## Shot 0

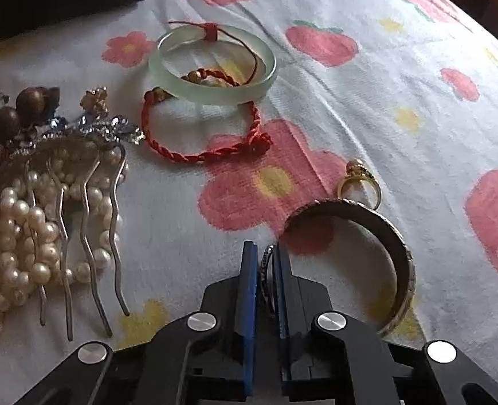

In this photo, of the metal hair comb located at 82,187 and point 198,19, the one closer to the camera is the metal hair comb located at 82,187.
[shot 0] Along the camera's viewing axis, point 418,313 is 0.125m out.
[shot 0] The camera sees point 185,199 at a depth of 0.144m.
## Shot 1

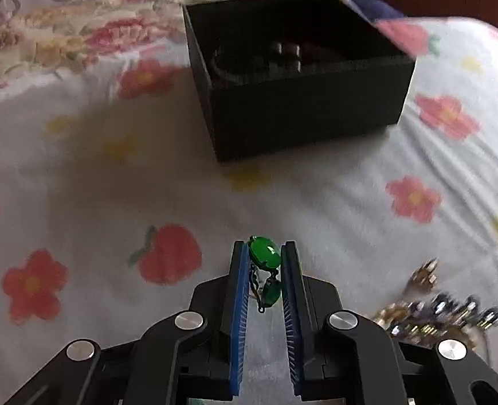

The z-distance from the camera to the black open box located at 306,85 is 0.178m.
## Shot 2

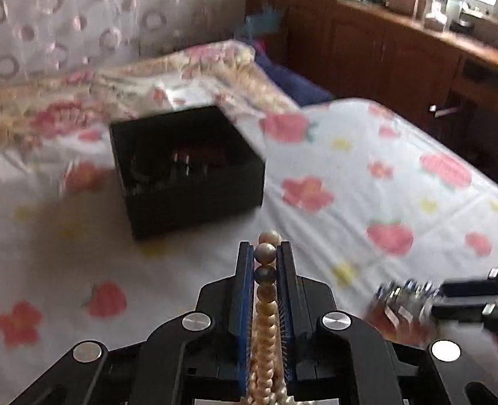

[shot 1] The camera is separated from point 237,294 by 0.096m.
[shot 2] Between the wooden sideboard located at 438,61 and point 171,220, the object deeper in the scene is the wooden sideboard located at 438,61.
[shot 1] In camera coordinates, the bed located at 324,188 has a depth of 0.199m.
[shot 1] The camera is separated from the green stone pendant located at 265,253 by 0.122m.
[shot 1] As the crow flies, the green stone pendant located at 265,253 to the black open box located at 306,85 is 0.100m.
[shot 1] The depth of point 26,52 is 0.802m.
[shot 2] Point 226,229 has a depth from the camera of 0.326m.
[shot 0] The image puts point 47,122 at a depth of 0.135m.
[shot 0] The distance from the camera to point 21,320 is 0.109m.
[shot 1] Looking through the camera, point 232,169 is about 0.209m away.
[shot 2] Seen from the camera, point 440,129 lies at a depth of 1.044m.
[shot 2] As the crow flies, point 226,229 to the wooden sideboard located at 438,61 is 1.326m.
